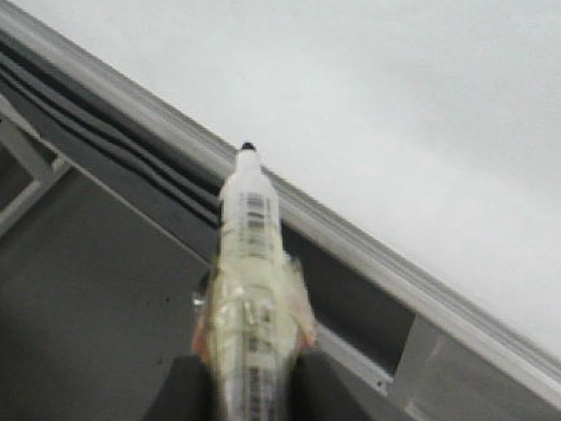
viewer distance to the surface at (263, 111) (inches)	11.9
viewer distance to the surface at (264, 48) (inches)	11.4
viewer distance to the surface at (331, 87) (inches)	10.9
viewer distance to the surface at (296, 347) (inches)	4.5
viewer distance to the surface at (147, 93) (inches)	13.6
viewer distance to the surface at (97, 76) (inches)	14.0
